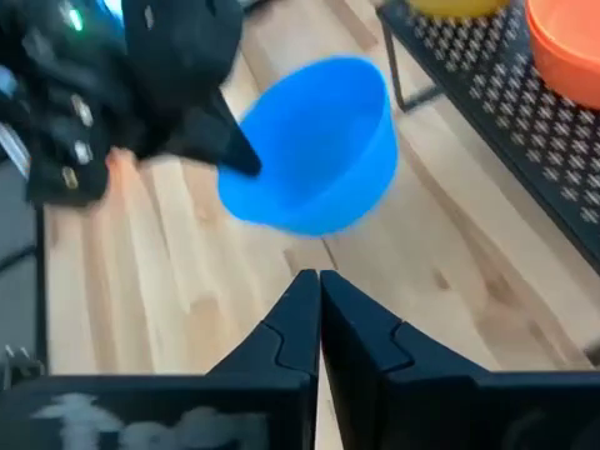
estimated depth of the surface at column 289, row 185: 11 inches
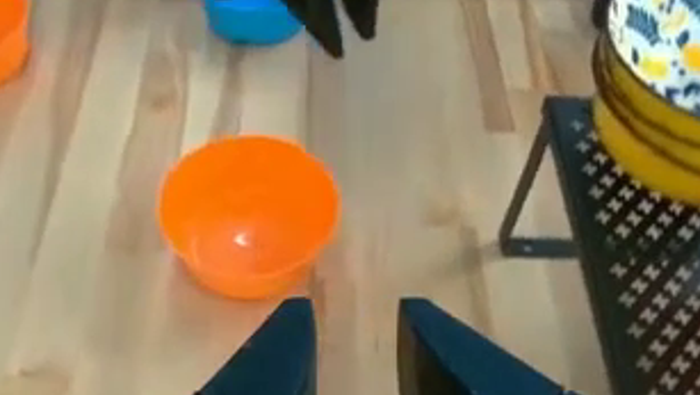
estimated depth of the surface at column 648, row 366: 13 inches
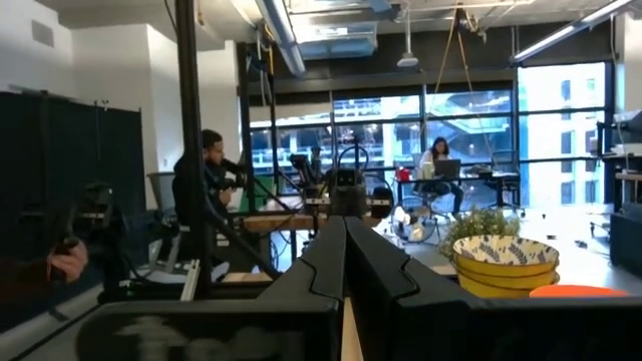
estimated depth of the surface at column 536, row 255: 17 inches
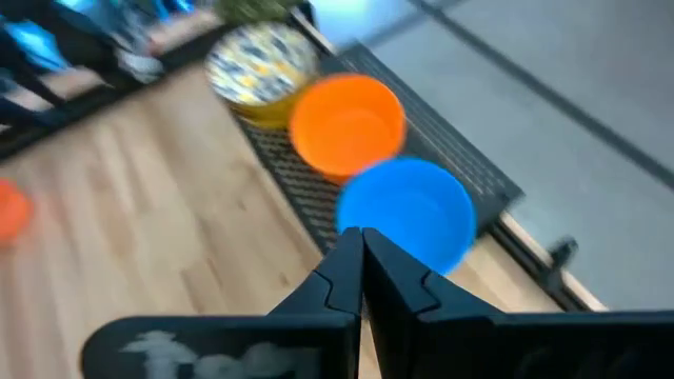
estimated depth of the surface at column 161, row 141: 25 inches
